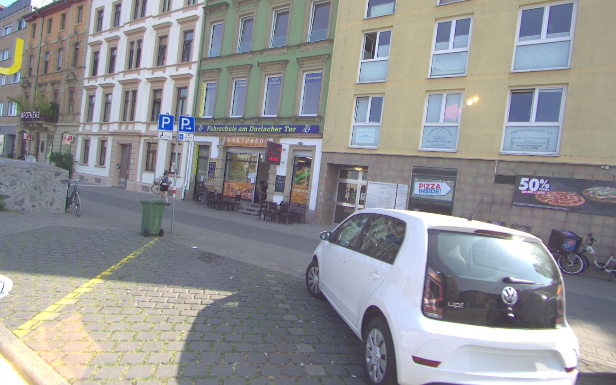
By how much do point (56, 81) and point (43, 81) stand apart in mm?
3501

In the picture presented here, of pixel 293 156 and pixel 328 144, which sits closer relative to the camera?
pixel 328 144

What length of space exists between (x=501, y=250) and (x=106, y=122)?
92.3 ft

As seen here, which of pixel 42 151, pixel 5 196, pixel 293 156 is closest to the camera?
pixel 5 196

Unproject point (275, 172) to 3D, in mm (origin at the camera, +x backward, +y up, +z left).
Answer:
(-15945, 1384, 1690)

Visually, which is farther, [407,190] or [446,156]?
[407,190]

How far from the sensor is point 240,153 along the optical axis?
689 inches

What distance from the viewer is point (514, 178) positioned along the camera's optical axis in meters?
10.8

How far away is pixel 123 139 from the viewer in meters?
22.8

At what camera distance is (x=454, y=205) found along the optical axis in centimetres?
1167

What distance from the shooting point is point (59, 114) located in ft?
91.5

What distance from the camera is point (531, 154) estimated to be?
10591mm

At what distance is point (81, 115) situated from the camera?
26.3 metres

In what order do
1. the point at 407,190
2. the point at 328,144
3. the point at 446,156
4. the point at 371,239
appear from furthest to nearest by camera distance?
1. the point at 328,144
2. the point at 407,190
3. the point at 446,156
4. the point at 371,239

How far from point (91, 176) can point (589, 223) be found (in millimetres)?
30040

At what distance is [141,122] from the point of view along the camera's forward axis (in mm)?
21766

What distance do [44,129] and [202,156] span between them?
2093 cm

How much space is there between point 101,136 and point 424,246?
28218 millimetres

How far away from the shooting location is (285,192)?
1561 cm

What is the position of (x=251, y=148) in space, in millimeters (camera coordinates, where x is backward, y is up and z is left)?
(-17101, 2730, 3154)

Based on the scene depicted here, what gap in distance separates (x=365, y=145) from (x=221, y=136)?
8.52 meters

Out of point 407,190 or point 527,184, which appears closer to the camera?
point 527,184

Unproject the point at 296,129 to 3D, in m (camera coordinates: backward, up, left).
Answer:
(-15.22, 3.31, 0.61)
